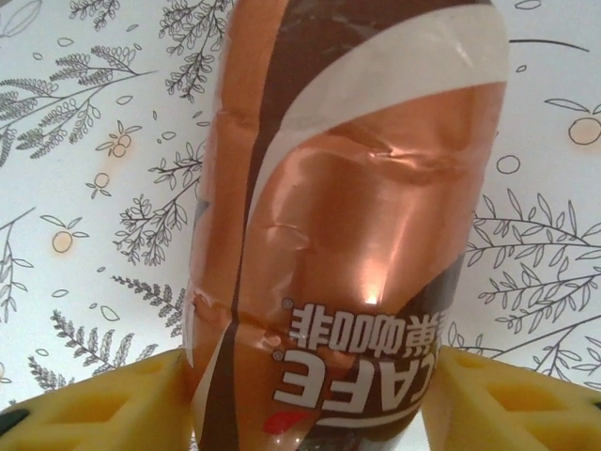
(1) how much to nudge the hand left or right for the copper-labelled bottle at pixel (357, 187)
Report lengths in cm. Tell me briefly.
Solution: Probably 0.8 cm to the right.
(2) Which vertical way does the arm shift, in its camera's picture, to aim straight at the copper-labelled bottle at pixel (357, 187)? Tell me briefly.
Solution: Up, toward the copper-labelled bottle at pixel (357, 187).
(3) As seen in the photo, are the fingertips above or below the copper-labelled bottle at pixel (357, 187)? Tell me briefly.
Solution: The fingertips appear below the copper-labelled bottle at pixel (357, 187) in the photo.
